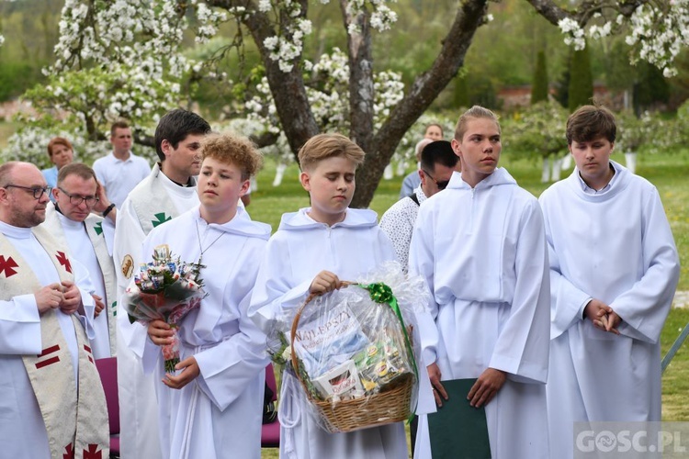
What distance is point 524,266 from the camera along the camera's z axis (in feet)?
31.9

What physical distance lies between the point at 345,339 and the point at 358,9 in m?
11.4

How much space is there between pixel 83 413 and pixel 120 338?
750mm

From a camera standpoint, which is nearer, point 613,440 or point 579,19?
point 613,440

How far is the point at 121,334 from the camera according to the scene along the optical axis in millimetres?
10369

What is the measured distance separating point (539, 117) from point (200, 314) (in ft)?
207

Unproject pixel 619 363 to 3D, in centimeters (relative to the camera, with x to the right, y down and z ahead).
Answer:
(159, 77, 1142)

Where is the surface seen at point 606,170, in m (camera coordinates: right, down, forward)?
(1.53, -0.35, 11.56)

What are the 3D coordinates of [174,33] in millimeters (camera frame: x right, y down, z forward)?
(-1935, -2227, 22444)

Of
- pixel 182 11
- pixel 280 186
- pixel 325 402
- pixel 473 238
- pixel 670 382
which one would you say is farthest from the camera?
pixel 280 186

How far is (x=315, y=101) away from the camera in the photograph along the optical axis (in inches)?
1369

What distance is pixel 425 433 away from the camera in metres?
10.1

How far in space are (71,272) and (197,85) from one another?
51.1 feet

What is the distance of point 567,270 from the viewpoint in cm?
1162

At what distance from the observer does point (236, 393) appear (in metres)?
9.74

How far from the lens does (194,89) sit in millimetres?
26244

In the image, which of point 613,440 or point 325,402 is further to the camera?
point 613,440

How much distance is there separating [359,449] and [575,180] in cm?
346

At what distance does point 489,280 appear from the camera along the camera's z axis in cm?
979

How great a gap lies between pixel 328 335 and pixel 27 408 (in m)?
2.53

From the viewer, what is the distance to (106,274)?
1433 centimetres

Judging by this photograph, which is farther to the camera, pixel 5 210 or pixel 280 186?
pixel 280 186

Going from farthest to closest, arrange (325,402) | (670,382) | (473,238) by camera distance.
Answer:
(670,382), (473,238), (325,402)
